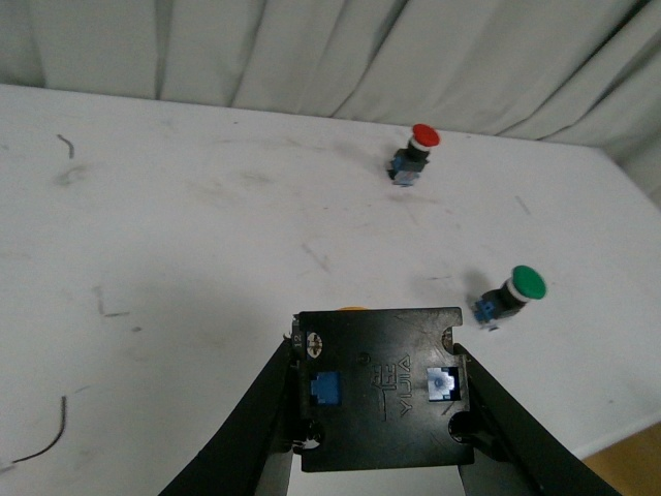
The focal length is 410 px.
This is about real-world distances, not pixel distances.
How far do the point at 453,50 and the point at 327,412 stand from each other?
1.802 ft

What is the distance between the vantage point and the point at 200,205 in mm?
408

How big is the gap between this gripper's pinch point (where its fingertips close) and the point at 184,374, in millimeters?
246

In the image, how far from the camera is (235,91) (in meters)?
0.495

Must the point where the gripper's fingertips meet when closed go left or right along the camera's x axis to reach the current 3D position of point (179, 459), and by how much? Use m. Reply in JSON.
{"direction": "left", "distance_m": 0.110}

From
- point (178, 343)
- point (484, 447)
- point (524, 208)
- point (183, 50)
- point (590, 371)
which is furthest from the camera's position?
point (524, 208)

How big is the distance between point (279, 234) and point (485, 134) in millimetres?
466

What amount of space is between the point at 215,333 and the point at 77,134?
252 mm

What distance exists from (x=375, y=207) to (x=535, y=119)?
39.6 centimetres

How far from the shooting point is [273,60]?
460 mm

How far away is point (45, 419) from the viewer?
0.259 meters

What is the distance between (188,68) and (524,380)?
485mm

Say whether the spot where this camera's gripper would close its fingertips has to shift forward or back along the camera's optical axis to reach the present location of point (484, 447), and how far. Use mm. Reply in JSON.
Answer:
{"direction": "back", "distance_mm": 28}

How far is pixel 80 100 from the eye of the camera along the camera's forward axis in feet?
1.422

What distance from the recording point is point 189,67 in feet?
1.460

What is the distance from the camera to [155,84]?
452 millimetres

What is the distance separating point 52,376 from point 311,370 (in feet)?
0.892

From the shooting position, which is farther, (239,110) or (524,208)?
(524,208)

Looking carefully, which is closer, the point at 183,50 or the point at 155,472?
the point at 155,472

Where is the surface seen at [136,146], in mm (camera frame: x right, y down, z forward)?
(-202, -111, 425)

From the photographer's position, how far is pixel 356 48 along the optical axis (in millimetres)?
478

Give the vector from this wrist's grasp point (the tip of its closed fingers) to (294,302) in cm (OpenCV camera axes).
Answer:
(-4.3, 2.3, 27.8)

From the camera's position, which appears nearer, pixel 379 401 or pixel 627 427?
pixel 379 401

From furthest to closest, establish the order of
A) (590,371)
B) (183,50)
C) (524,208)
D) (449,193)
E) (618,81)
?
(618,81) > (524,208) > (449,193) > (590,371) > (183,50)

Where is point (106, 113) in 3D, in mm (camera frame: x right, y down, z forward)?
(-240, -150, 436)

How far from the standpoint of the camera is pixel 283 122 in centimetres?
53.8

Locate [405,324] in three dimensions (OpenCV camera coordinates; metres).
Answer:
(0.015, 0.015, 0.087)
